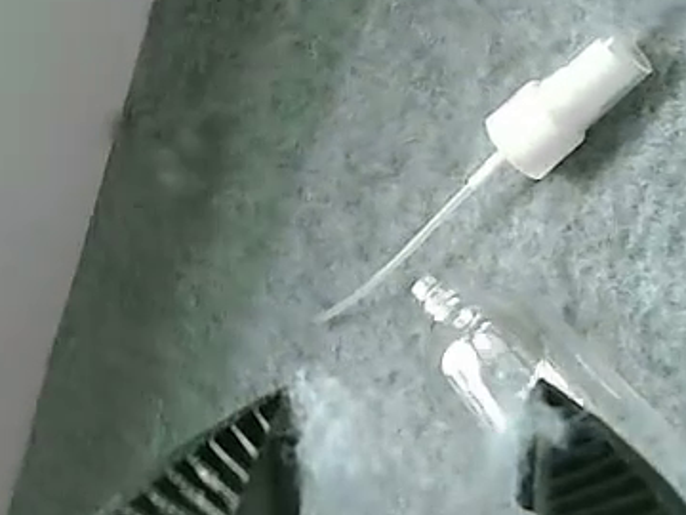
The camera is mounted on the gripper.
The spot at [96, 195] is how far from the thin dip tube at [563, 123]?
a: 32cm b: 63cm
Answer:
a
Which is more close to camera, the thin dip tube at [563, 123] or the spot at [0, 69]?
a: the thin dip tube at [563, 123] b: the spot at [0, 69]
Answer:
a
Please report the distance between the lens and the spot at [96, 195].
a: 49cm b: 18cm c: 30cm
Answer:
a
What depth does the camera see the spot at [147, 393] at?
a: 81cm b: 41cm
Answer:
b
